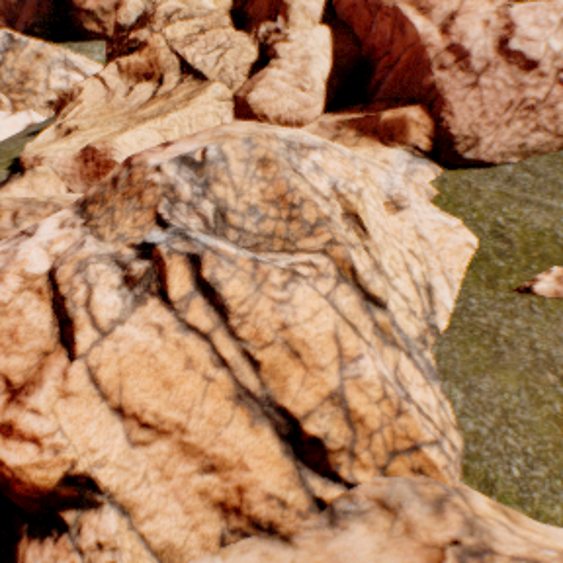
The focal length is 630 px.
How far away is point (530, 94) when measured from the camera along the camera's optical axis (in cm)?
1072

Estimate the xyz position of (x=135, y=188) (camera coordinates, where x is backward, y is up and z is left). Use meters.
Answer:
(-6.69, 1.03, 1.63)

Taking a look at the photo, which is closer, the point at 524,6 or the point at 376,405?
the point at 376,405

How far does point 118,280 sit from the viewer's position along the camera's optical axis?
5.98m

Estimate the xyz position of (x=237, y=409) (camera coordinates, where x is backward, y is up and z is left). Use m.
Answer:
(-6.18, -1.25, 0.48)

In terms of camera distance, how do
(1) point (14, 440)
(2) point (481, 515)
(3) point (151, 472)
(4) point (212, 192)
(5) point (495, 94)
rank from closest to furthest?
(1) point (14, 440)
(3) point (151, 472)
(2) point (481, 515)
(4) point (212, 192)
(5) point (495, 94)

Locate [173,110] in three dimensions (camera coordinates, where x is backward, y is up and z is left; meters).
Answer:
(-11.13, 3.12, 2.03)

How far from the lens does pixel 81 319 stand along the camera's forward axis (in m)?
5.90

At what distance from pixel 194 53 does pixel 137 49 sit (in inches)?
47.5

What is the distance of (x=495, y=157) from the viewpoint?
1056 cm

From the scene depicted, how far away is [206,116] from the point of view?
1118 cm

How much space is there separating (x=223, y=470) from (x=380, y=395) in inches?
70.6

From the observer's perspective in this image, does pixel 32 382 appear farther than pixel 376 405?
No

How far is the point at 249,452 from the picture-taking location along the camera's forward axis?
245 inches

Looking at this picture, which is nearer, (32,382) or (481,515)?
(32,382)

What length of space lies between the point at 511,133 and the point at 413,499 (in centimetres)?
655

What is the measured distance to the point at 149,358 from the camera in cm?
590

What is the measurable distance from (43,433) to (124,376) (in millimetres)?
893

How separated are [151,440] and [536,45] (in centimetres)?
873

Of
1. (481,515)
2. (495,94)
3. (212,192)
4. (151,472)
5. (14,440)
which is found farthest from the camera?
(495,94)

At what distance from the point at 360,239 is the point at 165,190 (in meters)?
2.45

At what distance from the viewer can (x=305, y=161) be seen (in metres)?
7.48

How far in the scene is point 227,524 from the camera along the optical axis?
6.17 meters
